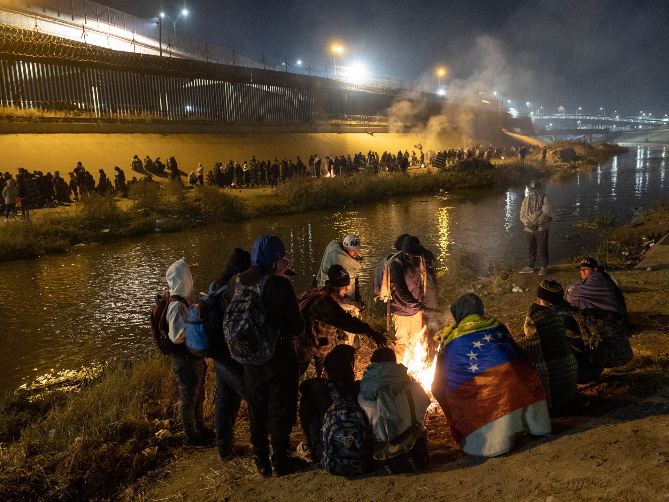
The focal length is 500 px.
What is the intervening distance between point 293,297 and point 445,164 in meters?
32.4

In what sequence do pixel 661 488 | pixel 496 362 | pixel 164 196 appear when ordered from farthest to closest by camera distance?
pixel 164 196 > pixel 496 362 > pixel 661 488

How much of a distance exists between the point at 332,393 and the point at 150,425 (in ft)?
7.05

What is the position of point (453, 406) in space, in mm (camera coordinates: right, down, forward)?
(835, 1092, 3510)

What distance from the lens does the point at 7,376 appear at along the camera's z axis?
22.8 ft

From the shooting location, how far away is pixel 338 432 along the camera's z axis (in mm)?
3361

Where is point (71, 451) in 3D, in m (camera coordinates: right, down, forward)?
(-2.14, 1.64, 4.07)

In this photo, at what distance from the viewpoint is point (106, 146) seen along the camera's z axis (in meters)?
27.8

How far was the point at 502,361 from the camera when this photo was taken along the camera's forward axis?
336cm

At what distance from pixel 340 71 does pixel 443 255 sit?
44484 mm

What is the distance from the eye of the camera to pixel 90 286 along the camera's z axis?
1139cm

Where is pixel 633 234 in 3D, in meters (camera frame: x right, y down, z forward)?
(7.94, -0.45, 13.24)

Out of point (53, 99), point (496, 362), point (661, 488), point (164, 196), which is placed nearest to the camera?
point (661, 488)

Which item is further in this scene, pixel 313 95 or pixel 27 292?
pixel 313 95

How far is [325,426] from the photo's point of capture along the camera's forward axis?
3.43 meters

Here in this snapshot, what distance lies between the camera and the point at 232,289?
138 inches

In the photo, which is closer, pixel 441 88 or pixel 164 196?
pixel 164 196

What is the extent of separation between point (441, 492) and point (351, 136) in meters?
42.4

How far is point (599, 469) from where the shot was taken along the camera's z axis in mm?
2986

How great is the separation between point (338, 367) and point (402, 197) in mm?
22758

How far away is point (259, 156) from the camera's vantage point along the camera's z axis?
3347 centimetres

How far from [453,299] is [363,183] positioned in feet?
53.9

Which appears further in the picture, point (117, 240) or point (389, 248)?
point (117, 240)
